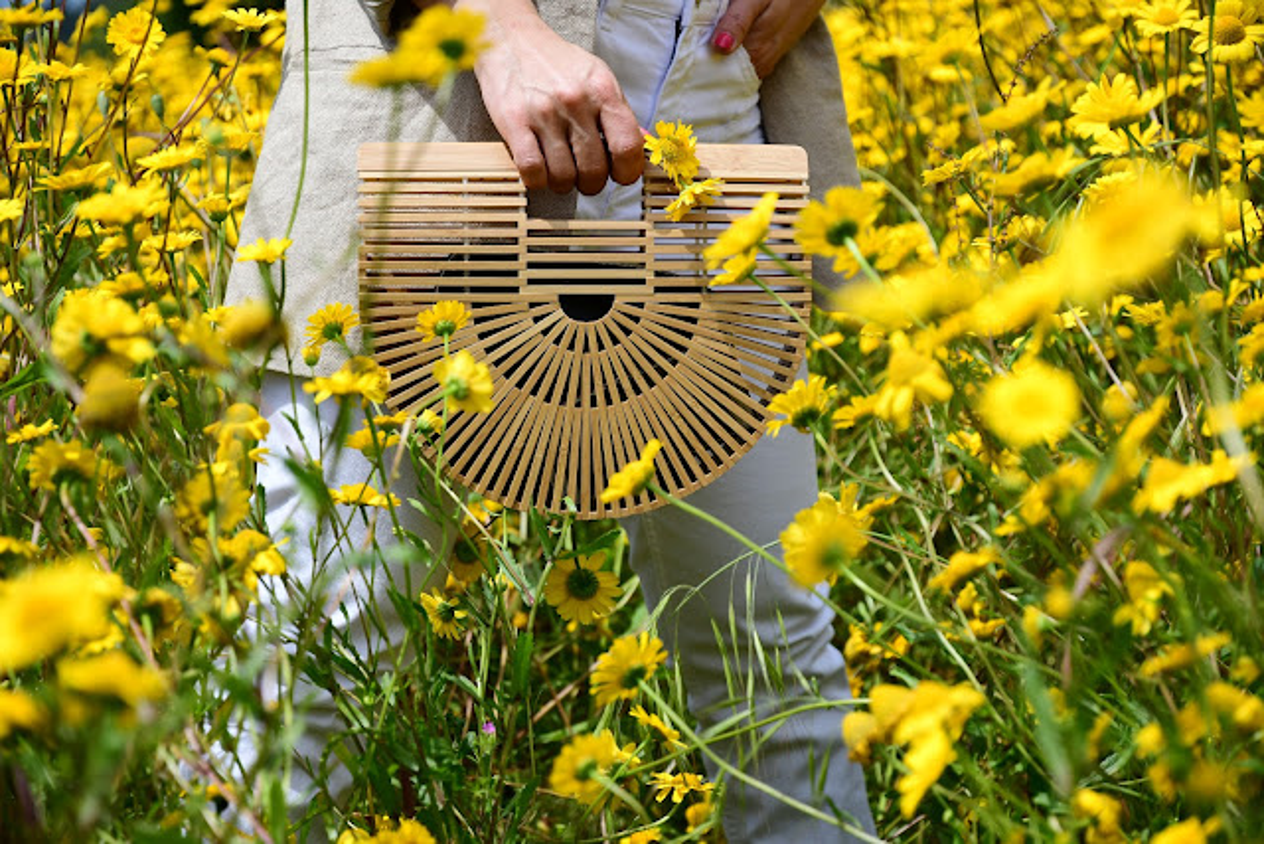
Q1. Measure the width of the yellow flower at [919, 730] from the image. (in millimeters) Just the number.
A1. 46

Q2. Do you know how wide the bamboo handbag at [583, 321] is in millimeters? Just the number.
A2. 270

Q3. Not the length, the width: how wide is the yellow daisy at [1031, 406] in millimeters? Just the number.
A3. 44

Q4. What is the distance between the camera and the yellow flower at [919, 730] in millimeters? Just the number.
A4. 861

